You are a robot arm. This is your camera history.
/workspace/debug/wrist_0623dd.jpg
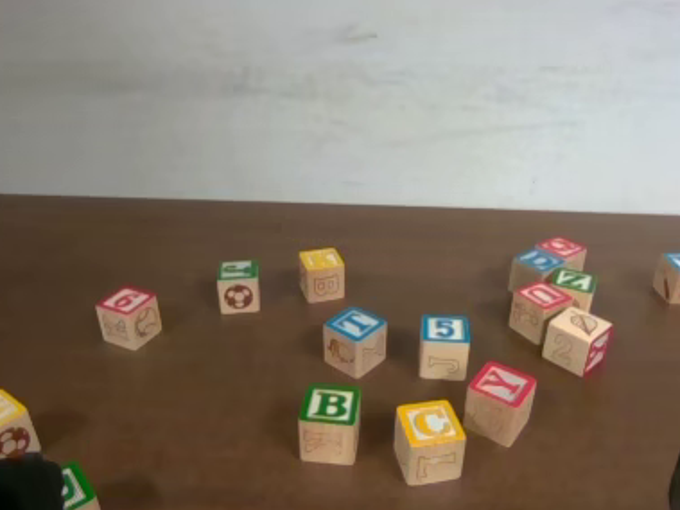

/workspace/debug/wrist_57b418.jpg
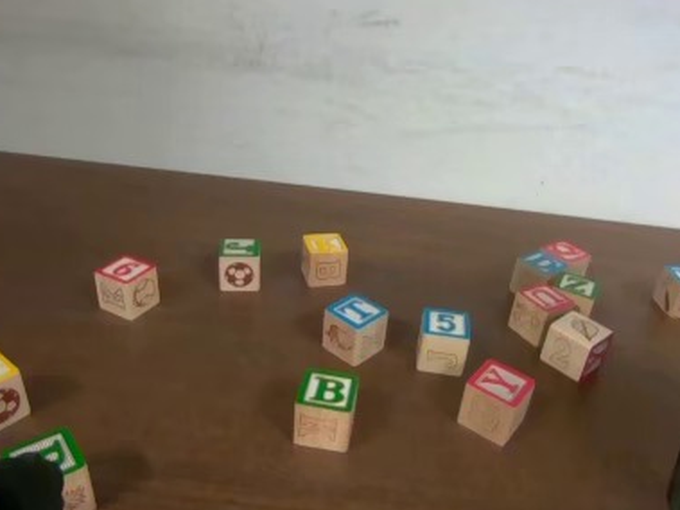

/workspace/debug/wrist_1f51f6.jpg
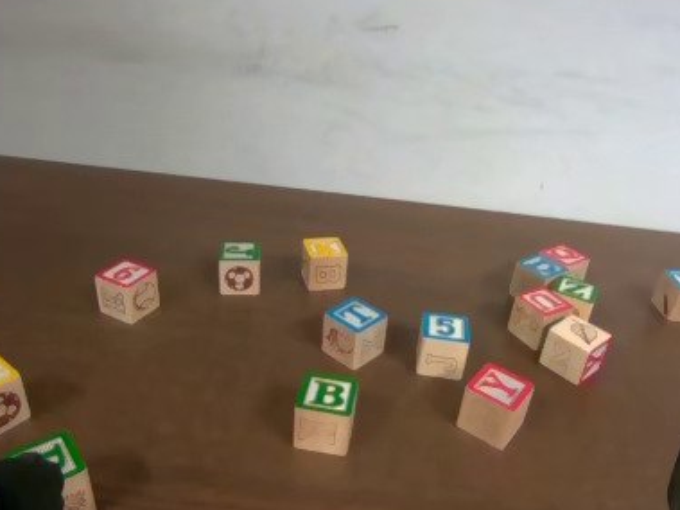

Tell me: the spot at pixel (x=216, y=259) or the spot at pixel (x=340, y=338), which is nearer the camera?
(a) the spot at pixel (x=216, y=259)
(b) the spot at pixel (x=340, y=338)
(b)

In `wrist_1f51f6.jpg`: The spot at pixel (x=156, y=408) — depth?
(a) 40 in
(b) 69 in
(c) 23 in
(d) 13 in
(d)

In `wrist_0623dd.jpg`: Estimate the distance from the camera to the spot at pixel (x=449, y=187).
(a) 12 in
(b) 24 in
(b)

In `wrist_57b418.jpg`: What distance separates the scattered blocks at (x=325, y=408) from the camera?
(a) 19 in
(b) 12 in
(b)

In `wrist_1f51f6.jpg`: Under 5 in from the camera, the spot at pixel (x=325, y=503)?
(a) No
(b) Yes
(a)

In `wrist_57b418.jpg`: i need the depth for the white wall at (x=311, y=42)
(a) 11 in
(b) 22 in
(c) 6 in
(b)

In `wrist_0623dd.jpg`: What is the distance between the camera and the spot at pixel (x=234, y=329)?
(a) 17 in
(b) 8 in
(a)

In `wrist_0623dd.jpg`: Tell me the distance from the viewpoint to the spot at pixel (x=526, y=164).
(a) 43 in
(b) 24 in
(b)

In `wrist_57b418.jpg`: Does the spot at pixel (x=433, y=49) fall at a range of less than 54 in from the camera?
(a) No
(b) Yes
(b)

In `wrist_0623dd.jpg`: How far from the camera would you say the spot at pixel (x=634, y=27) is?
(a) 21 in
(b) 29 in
(a)

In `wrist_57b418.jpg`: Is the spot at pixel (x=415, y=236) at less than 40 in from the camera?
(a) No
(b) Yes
(b)

